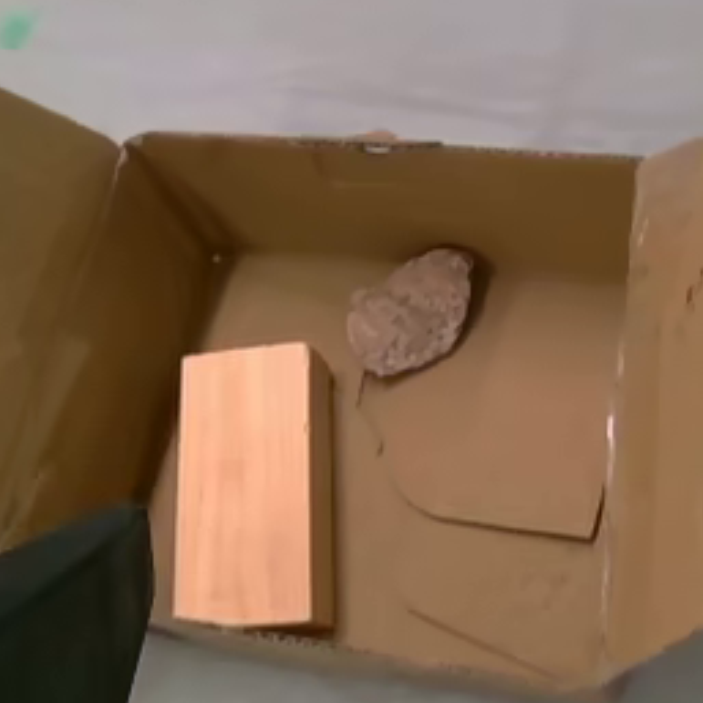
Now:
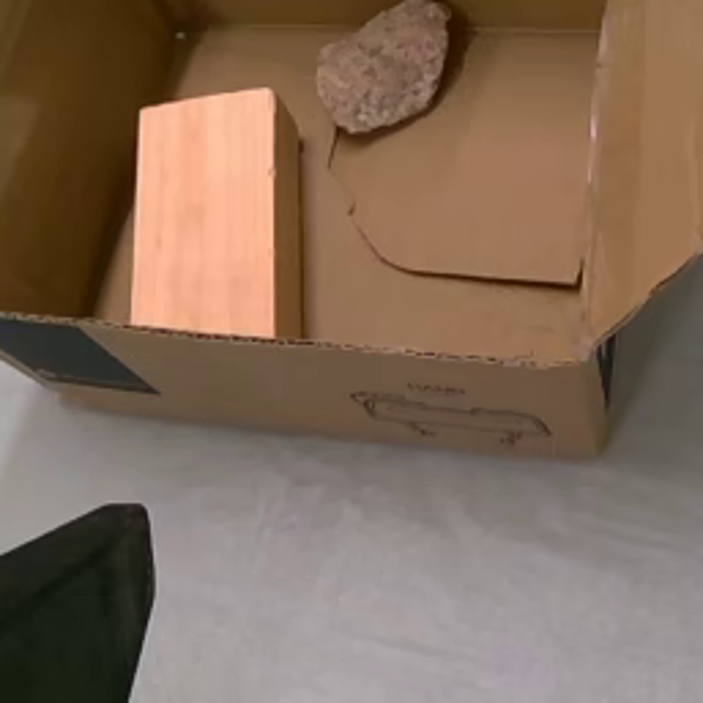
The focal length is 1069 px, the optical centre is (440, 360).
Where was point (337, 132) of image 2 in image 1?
[366, 374]
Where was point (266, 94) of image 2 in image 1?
[301, 349]
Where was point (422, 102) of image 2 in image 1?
[446, 346]
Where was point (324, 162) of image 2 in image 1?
[353, 400]
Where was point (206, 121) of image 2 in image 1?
[245, 375]
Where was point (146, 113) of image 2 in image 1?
[188, 362]
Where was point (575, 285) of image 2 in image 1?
[591, 536]
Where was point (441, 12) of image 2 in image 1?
[465, 262]
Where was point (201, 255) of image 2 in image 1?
[241, 509]
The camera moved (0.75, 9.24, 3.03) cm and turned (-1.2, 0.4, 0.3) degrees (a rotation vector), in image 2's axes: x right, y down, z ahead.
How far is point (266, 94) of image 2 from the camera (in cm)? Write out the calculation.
In image 1: (301, 349)
Lens distortion: small
Without the rotation = (301, 349) rotated by (1.2, -0.4, -0.3) degrees = (293, 327)
Parallax in y = 327 − 94 = 233 px
Pixels from centre = 327 − 360 = -33 px
Depth = (focal length × move down − pixels from centre × move ahead) ÷ parallax = (1069 × 9.24 − (-33) × 3.03) ÷ 233 = (9877.56 − (-99.99)) ÷ 233 = 9977.55 ÷ 233 = 42.8 cm
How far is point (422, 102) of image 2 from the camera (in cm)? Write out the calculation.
In image 1: (446, 346)
Lens distortion: small
Without the rotation = (446, 346) rotated by (1.2, -0.4, -0.3) degrees = (438, 324)
Parallax in y = 324 − 102 = 222 px
Pixels from centre = 324 − 360 = -36 px
Depth = (focal length × move down − pixels from centre × move ahead) ÷ parallax = (1069 × 9.24 − (-36) × 3.03) ÷ 222 = (9877.56 − (-109.08)) ÷ 222 = 9986.64 ÷ 222 = 45.0 cm
